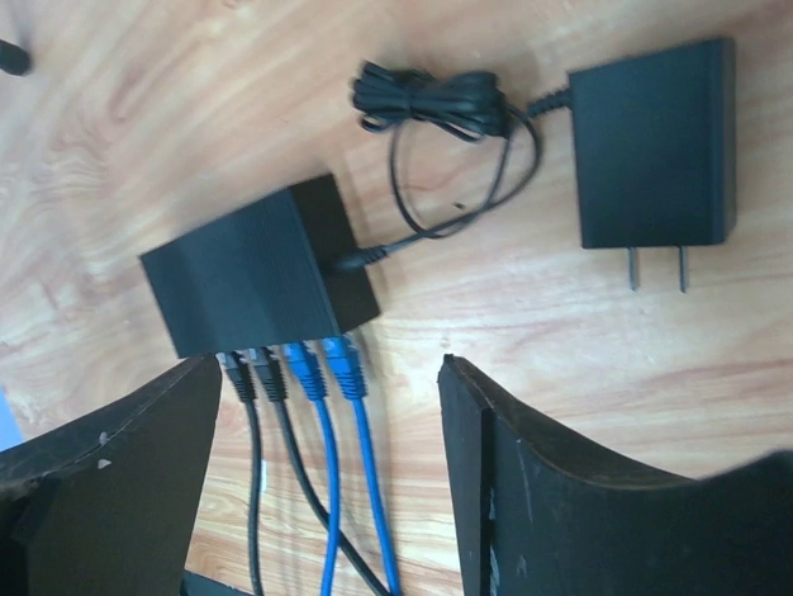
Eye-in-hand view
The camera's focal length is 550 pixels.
Input: In a list sorted by increasing x-coordinate, would an object exactly at the image centre come before or after the black ribbed switch box near (247, 292)? Return JSON.
Output: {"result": "after"}
Input: A hand reaching in from which edge of the photo is more likely to knock the black ribbed switch box near (247, 292), left or right? Return JSON.
Output: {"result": "left"}
Input: Of two statements, 'the plug near (650, 100) is left of the centre' and 'the plug near (650, 100) is right of the centre', which is false, the first or the second? Return JSON.
Output: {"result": "the first"}
